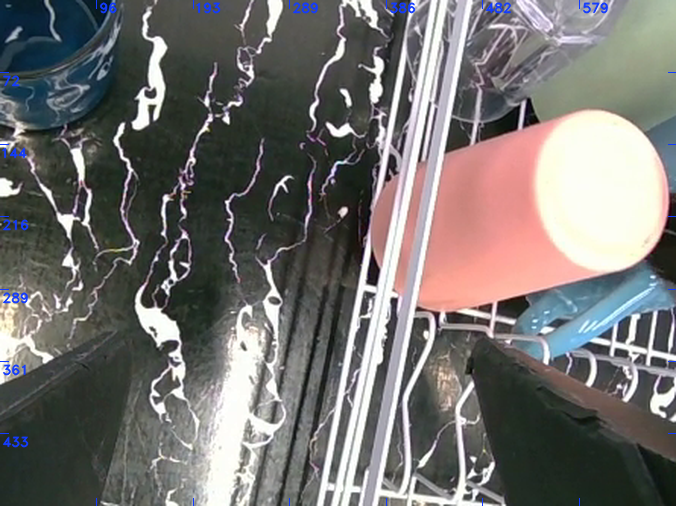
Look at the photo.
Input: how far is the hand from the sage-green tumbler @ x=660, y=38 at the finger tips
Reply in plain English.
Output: I estimate 25 cm.
